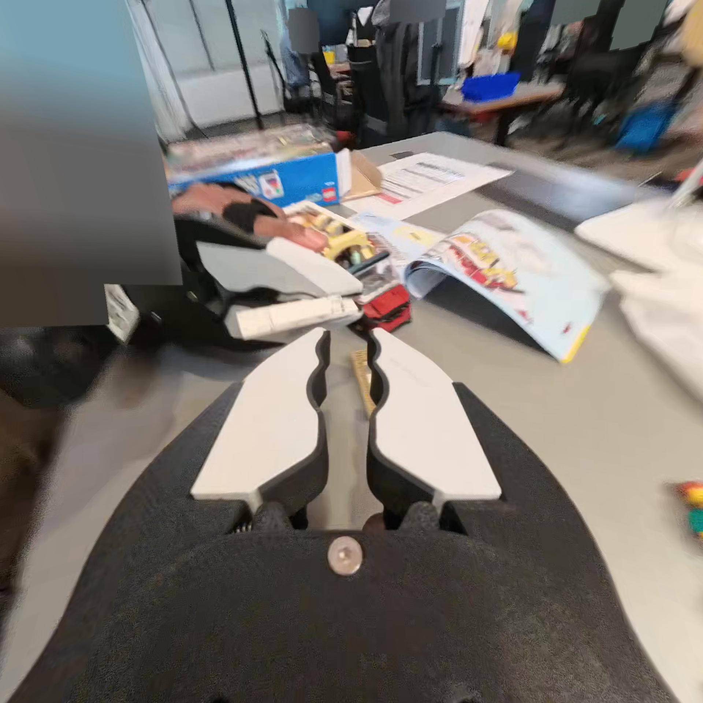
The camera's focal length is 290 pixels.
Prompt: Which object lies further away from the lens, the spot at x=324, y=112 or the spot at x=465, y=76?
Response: the spot at x=324, y=112

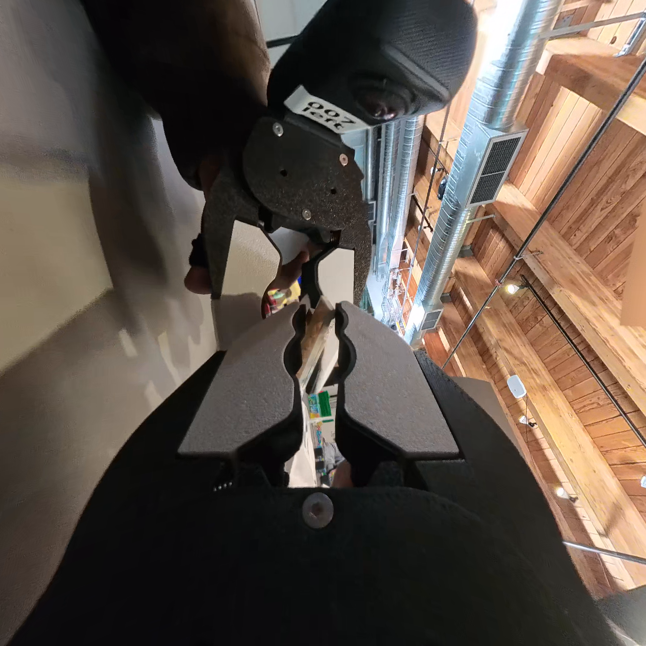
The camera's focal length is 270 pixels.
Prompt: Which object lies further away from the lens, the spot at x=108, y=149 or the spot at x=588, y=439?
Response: the spot at x=588, y=439

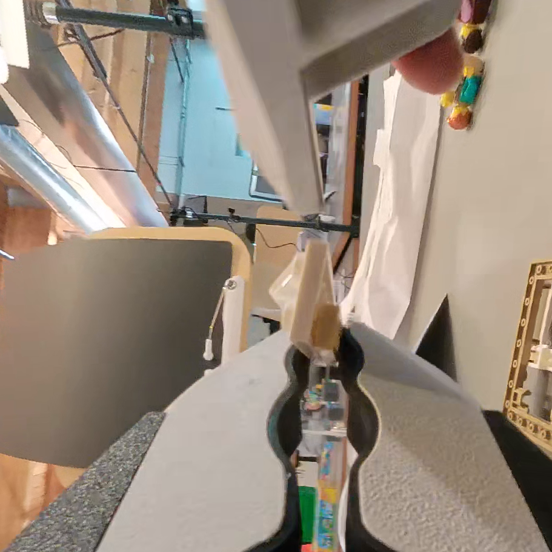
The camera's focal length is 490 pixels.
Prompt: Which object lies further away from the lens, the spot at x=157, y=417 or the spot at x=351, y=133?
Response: the spot at x=351, y=133

